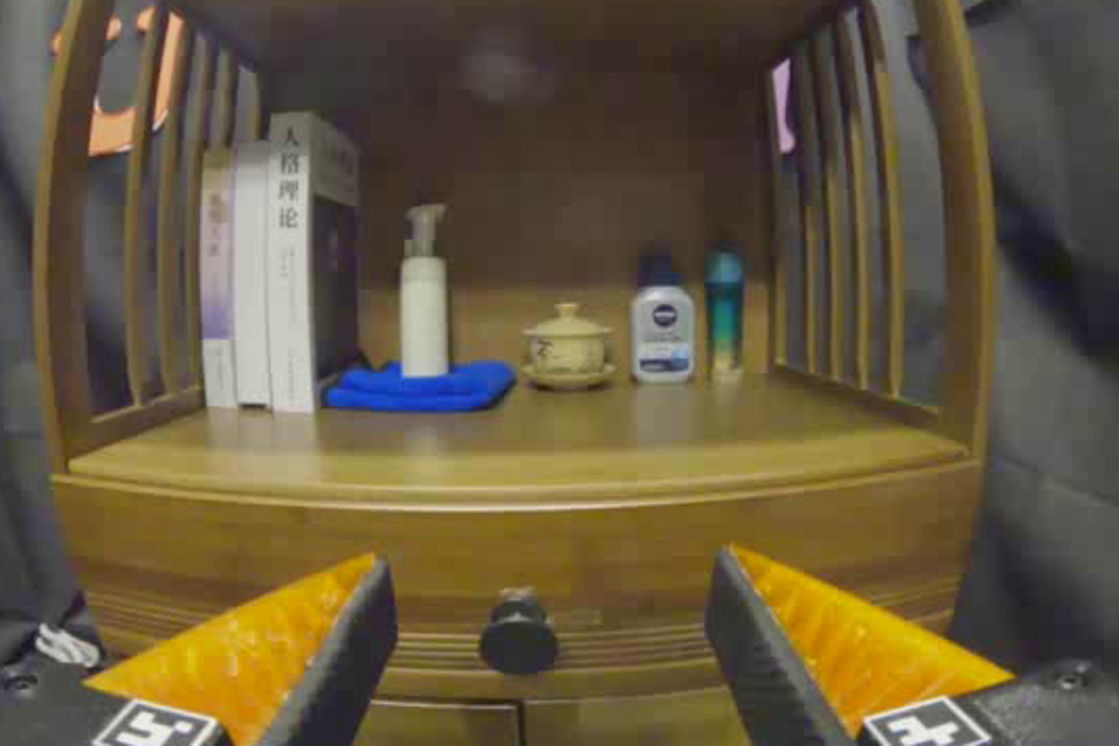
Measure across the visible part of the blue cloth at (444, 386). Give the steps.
Real size: about 14.9 cm
Edges: (327, 389), (509, 385)
Size in pixels = sqrt((509 - 327)^2 + (389 - 385)^2) = 182 px
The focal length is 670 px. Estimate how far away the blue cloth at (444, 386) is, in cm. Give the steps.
Distance from the camera = focal length * real size / size in pixels = 670 * 14.9 / 182 = 54.9 cm
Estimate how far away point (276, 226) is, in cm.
49.7
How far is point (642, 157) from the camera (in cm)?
67.9
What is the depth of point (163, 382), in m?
0.458
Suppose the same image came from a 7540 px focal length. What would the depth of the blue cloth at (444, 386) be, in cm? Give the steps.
Distance from the camera = focal length * real size / size in pixels = 7540 * 14.9 / 182 = 617.3 cm
